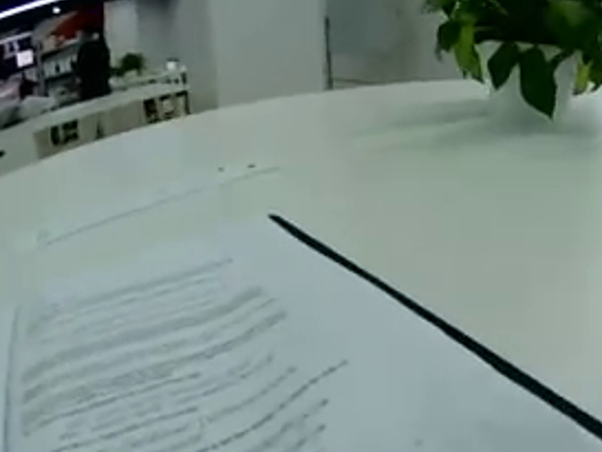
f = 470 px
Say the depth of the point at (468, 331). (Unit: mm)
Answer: 196 mm
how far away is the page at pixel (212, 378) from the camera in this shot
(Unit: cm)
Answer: 17.4 cm
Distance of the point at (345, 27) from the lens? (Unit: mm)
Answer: 3367 mm
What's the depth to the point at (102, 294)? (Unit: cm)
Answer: 25.5 cm
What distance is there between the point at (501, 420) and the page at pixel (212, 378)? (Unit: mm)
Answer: 110 mm
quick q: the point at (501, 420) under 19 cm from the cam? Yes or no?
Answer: yes
